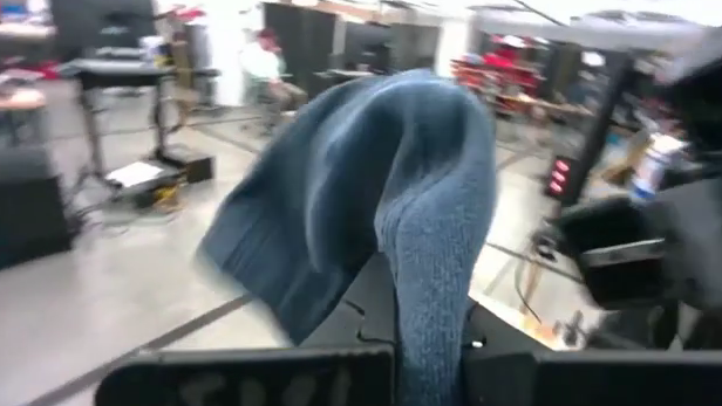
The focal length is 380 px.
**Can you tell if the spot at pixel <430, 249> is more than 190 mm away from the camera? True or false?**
False

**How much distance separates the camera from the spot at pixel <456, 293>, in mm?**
75 mm

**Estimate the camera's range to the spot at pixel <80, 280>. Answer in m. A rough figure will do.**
2.06 m

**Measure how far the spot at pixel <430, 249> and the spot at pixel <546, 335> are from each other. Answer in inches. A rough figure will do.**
32 in

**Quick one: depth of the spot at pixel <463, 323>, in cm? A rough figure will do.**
7 cm

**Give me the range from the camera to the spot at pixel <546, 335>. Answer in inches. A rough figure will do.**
30 in

